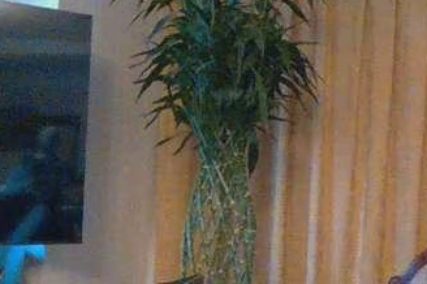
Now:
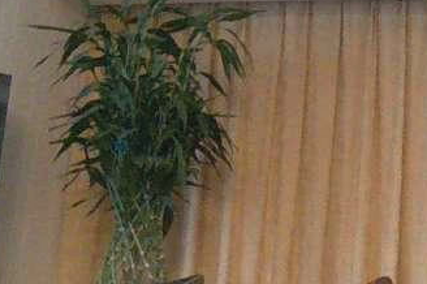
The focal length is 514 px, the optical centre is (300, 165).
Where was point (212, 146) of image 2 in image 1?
[296, 77]
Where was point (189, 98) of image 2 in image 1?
[268, 27]
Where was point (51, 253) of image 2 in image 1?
[148, 193]
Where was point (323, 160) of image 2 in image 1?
[418, 89]
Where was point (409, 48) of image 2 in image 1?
out of view
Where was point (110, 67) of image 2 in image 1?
out of view
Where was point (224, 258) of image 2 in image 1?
[314, 196]
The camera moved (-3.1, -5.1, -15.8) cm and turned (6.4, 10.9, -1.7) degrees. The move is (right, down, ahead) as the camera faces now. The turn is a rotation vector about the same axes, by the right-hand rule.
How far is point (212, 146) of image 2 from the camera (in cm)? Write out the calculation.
In image 1: (296, 77)
Lens distortion: small
Without the rotation = (296, 77) rotated by (-6.4, -10.9, 1.7) degrees = (199, 133)
Disparity in x = 199 − 212 = -13 px
Pixels from centre = 199 − 300 = -101 px
Depth = (focal length × move right − pixels from centre × move ahead) / disparity = (514 × (-3.1) − (-101) × (-15.8)) / (-13) = (-1593.4 − 1595.8) / (-13) = -3189.2 / (-13) = 245.3 cm
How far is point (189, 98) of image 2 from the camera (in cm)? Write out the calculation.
In image 1: (268, 27)
Lens distortion: small
Without the rotation = (268, 27) rotated by (-6.4, -10.9, 1.7) degrees = (173, 82)
Disparity in x = 173 − 189 = -16 px
Pixels from centre = 173 − 300 = -127 px
Depth = (focal length × move right − pixels from centre × move ahead) / disparity = (514 × (-3.1) − (-127) × (-15.8)) / (-16) = (-1593.4 − 2006.6) / (-16) = -3600 / (-16) = 225.0 cm
